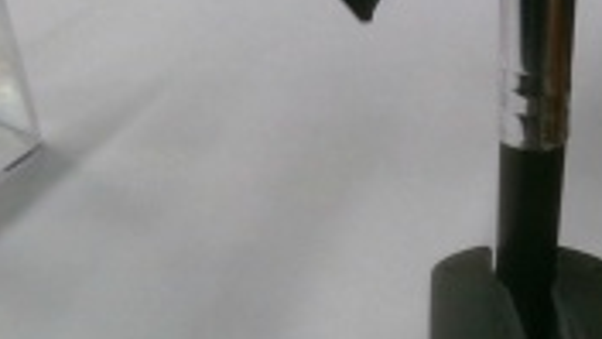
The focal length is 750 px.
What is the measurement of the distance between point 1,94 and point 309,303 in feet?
0.379

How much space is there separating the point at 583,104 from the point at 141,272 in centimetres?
19.7

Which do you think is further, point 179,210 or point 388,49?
point 388,49

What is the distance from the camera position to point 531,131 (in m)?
0.080

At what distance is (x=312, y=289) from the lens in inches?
9.16

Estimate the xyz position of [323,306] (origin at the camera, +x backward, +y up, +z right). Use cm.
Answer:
(-22.7, -4.2, 0.7)

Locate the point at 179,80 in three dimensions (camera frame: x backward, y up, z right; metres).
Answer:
(-0.315, 0.034, -0.046)

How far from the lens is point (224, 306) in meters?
0.227

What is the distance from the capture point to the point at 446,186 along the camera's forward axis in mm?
272

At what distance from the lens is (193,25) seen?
346mm

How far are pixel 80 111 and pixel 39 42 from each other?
0.160ft

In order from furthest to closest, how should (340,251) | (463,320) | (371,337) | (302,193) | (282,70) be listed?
(282,70) > (302,193) > (340,251) > (371,337) > (463,320)

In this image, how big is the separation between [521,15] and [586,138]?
240mm

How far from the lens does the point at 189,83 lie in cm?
31.4

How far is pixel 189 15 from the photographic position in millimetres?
353

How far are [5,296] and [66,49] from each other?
12.8 centimetres

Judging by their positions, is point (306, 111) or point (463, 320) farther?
point (306, 111)

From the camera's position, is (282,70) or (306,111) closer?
(306,111)

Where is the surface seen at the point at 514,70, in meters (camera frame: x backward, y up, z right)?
(-0.078, 0.011, 0.023)

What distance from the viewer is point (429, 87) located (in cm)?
32.0

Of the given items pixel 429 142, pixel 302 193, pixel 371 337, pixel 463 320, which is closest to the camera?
pixel 463 320

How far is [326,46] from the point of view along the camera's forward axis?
1.116 ft

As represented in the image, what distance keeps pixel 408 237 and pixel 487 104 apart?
91mm
